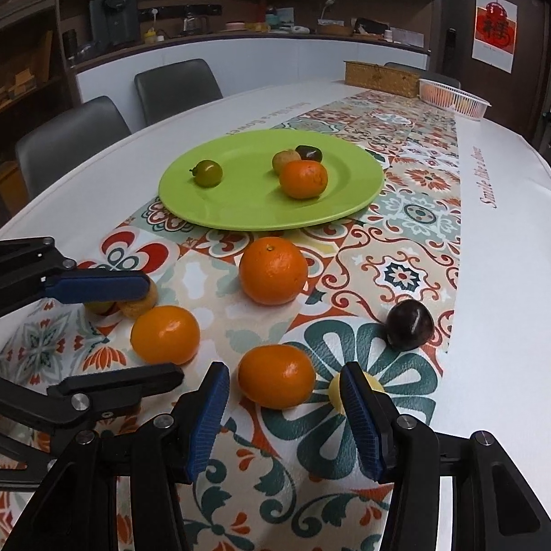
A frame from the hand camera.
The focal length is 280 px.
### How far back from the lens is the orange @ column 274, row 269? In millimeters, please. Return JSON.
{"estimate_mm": 148}

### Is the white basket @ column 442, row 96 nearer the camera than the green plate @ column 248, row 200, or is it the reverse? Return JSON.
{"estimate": "green plate"}

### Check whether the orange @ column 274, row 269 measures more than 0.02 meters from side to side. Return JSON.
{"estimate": true}

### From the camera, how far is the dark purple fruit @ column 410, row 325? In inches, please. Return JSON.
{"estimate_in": 5.3}

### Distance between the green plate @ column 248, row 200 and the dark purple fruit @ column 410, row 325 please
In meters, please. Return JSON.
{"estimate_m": 0.171}

